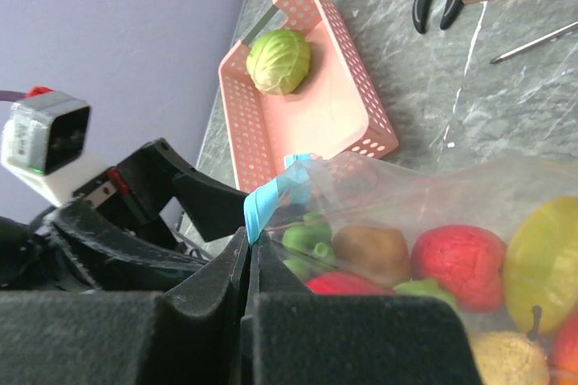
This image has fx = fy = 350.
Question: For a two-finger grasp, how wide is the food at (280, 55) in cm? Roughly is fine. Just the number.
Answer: 9

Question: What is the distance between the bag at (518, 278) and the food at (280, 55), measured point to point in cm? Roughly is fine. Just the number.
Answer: 39

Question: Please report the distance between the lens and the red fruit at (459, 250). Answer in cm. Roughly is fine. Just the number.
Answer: 23

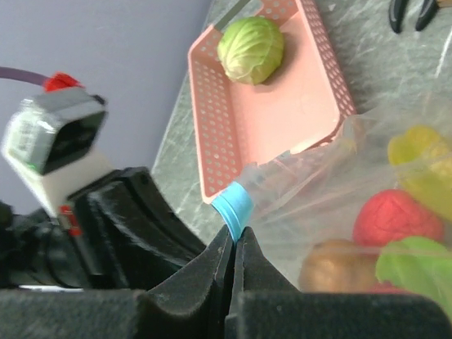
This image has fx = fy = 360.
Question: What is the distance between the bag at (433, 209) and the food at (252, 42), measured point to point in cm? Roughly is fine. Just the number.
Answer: 34

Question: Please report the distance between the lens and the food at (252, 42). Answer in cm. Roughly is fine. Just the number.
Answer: 49

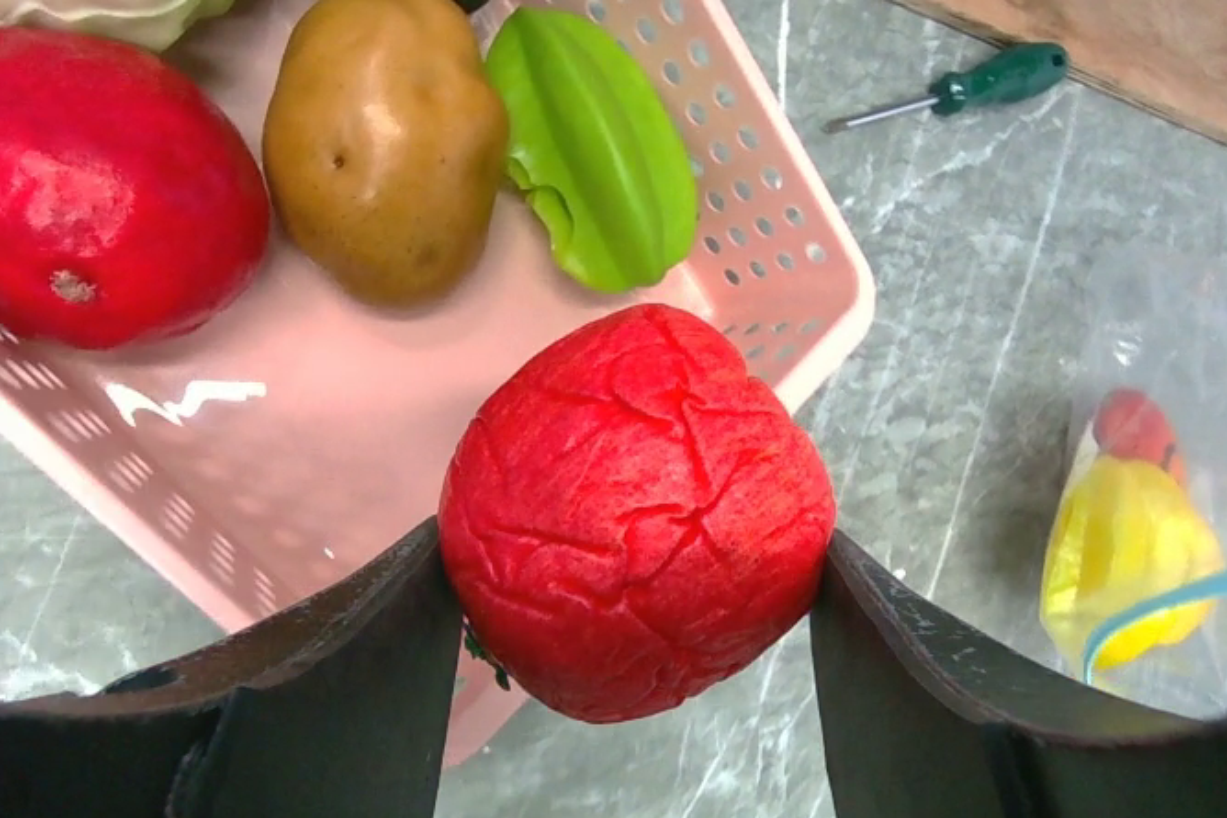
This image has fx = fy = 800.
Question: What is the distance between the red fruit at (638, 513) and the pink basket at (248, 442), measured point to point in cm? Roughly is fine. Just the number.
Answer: 18

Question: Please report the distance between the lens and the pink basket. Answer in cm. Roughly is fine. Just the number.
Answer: 24

